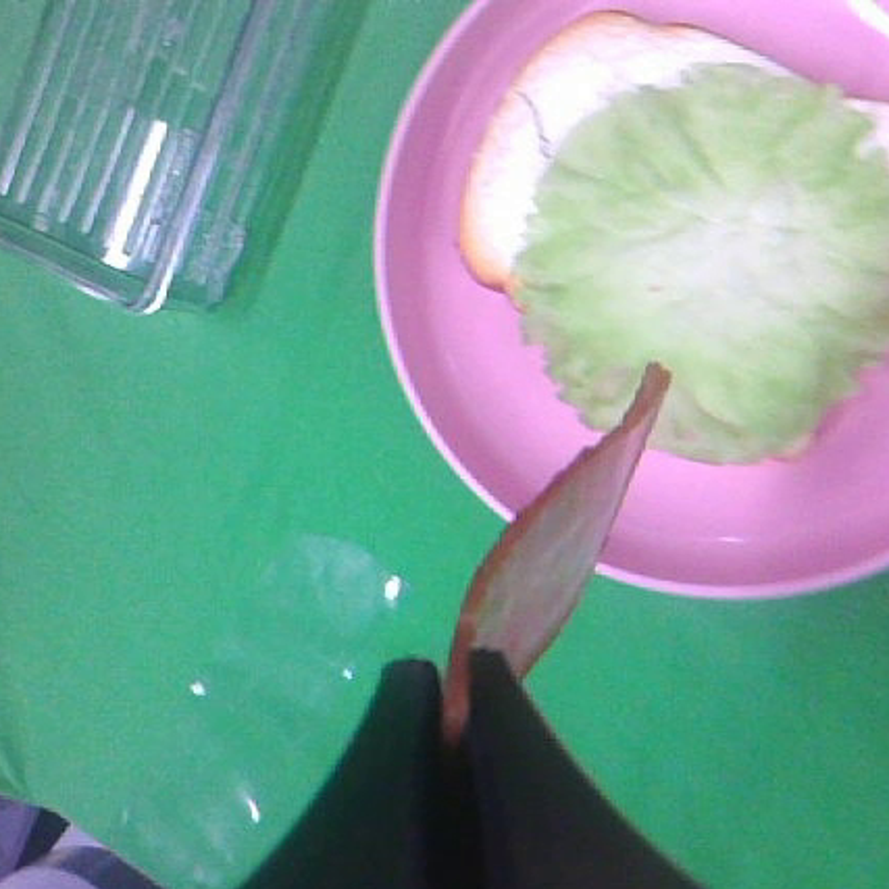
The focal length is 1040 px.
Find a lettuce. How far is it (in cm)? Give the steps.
Pixel: (725, 238)
Endpoints: (572, 402), (861, 113)
Span in the image = √((861 - 572)² + (402 - 113)²) = 409 px
Physical span ≈ 11.6 cm
Depth = focal length × physical span / span in the image = 1040 × 11.6 / 409 = 29.5 cm
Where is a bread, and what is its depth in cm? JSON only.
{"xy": [608, 53], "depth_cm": 32.7}
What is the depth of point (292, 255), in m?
0.381
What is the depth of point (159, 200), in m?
0.398
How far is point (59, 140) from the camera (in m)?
0.412
